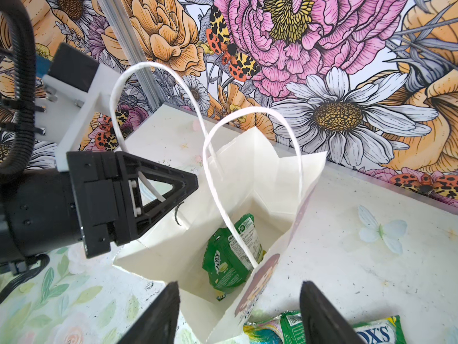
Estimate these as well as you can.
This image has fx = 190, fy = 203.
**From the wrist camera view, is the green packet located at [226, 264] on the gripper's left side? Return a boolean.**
True

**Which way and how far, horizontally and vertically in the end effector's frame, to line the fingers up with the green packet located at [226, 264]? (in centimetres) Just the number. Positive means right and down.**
[-2, 18]

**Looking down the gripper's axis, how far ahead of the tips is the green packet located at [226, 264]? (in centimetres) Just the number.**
17

